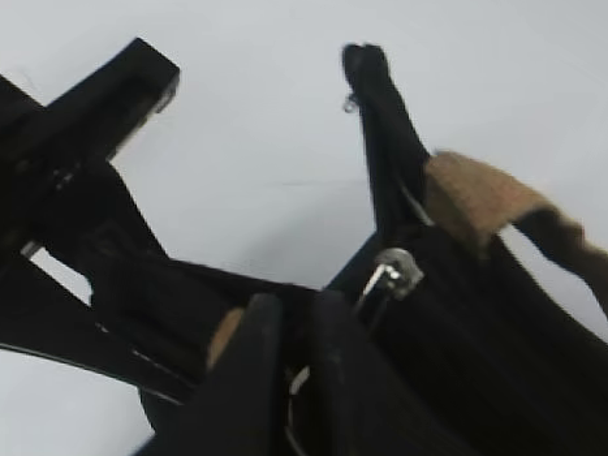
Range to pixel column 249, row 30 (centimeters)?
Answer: 43.5 centimeters
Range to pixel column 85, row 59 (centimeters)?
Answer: 45.1 centimeters
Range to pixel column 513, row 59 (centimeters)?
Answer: 38.1 centimeters
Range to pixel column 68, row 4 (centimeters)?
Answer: 48.4 centimeters
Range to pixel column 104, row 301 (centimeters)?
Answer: 17.8 centimeters
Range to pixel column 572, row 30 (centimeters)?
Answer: 38.4 centimeters
